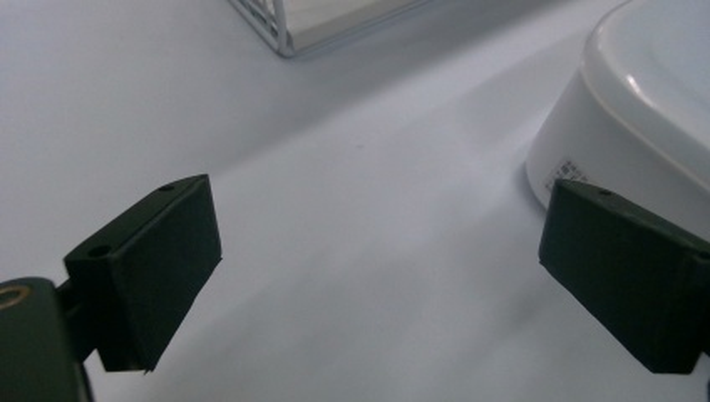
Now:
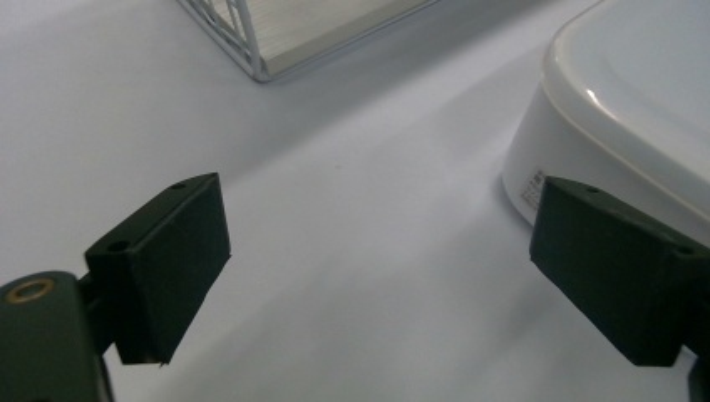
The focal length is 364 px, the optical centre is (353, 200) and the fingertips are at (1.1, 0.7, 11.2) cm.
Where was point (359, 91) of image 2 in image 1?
[384, 72]
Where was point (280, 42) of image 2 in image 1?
[308, 16]
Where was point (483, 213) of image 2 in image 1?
[501, 202]
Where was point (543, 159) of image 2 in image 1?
[572, 148]
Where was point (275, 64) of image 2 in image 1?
[301, 39]
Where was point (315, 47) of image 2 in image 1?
[343, 24]
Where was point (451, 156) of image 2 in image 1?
[475, 143]
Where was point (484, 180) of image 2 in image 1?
[507, 168]
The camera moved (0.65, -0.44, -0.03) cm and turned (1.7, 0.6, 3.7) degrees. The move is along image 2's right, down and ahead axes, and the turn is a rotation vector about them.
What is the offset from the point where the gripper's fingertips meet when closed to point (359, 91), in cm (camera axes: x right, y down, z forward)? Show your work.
In image 1: (384, 72)
Lens distortion: small
Corrected for the turn = (384, 72) rotated by (-1.7, -0.6, -3.7) degrees = (372, 83)
Shift in x = 372 - 359 = 13 px
Pixels from centre = 372 - 353 = 19 px
Depth = (focal length * move right - pixels from centre * move ahead) / shift = (364 * 0.65 - 19 * (-0.03)) / 13 = (236.6 - (-0.57)) / 13 = 237.17 / 13 = 18.2 cm
Right of the camera = (x - centre x) * depth / focal length = (359 - 353) * 18.2 / 364 = 0.3 cm
Down from the camera = (y - centre y) * depth / focal length = (91 - 200) * 18.2 / 364 = -5.5 cm
From the fingertips = (right, down, depth) - fingertips = (0.3, -5.5, 18.2) - (1.1, 0.7, 11.2) = (-0.8, -6.2, 7.0) cm
Between the fingers? no
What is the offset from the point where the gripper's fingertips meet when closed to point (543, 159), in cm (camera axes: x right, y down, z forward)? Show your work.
In image 1: (572, 148)
Lens distortion: small
Corrected for the turn = (572, 148) rotated by (-1.7, -0.6, -3.7) degrees = (562, 146)
Shift in x = 562 - 543 = 19 px
Pixels from centre = 562 - 353 = 209 px
Depth = (focal length * move right - pixels from centre * move ahead) / shift = (364 * 0.65 - 209 * (-0.03)) / 19 = (236.6 - (-6.27)) / 19 = 242.87 / 19 = 12.8 cm
Right of the camera = (x - centre x) * depth / focal length = (543 - 353) * 12.8 / 364 = 6.7 cm
Down from the camera = (y - centre y) * depth / focal length = (159 - 200) * 12.8 / 364 = -1.4 cm
From the fingertips = (right, down, depth) - fingertips = (6.7, -1.4, 12.8) - (1.1, 0.7, 11.2) = (5.6, -2.1, 1.6) cm
Between the fingers? no
